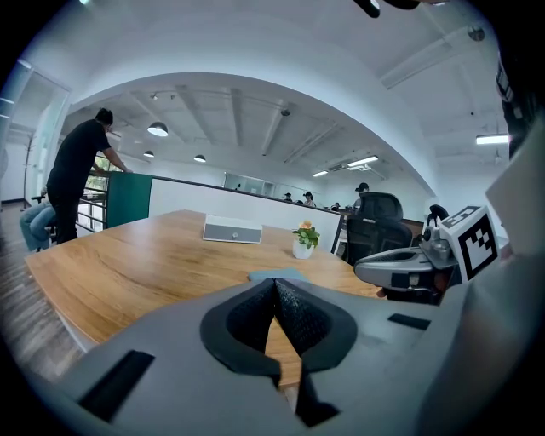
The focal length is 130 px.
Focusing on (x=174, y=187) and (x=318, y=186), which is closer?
(x=174, y=187)

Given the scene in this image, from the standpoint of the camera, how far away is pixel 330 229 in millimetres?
1235

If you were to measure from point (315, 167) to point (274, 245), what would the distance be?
5867 millimetres

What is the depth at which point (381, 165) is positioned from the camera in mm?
3477

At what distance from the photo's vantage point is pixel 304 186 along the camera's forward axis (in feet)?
18.375

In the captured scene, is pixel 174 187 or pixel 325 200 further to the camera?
pixel 325 200

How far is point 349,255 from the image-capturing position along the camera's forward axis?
948mm

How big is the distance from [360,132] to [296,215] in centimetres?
154.9

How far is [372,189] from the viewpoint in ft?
13.800

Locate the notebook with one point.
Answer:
[293,275]

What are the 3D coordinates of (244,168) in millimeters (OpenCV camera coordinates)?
(-1141, -2075, 5125)

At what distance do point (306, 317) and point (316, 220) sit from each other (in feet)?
3.898

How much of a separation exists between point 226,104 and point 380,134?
3.695 metres

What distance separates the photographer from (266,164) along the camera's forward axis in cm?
528.1

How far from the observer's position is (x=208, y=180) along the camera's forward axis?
15.926ft

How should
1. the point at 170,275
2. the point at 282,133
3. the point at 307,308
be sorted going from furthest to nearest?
the point at 282,133, the point at 170,275, the point at 307,308

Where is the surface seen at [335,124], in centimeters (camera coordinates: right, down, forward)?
(166.3, -246.7, 278.1)

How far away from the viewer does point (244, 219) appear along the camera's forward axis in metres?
1.053
